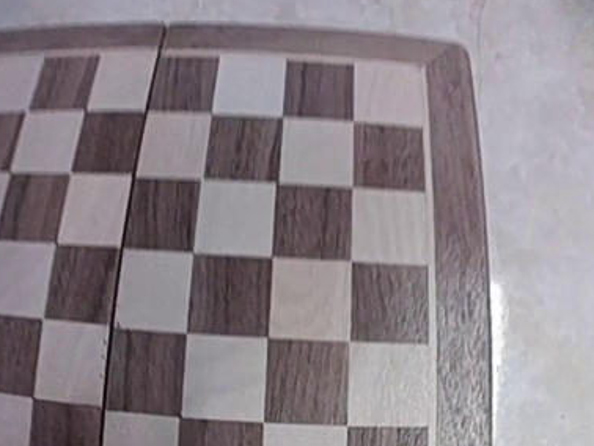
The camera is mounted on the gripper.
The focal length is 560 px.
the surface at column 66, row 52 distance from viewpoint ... 24.1 centimeters
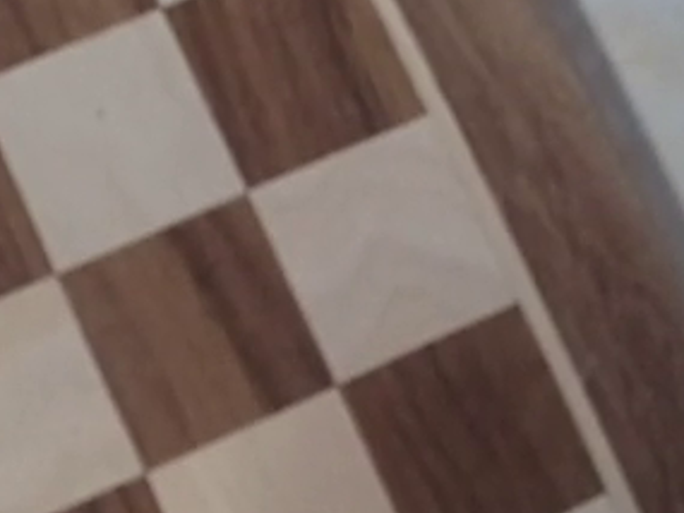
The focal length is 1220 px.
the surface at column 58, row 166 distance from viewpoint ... 17.1 centimeters
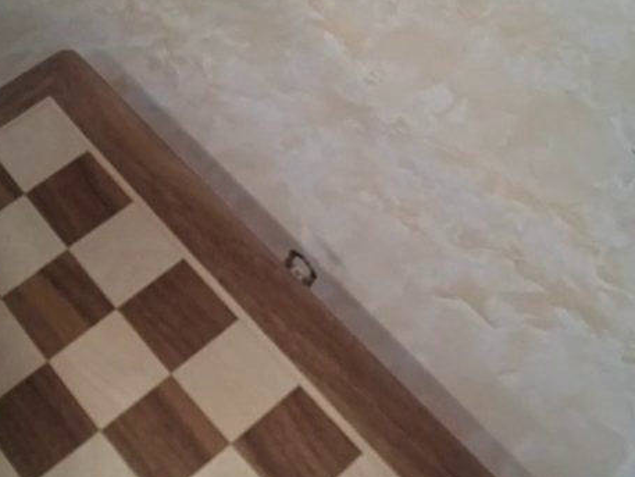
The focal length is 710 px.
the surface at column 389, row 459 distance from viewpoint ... 22.3 centimeters
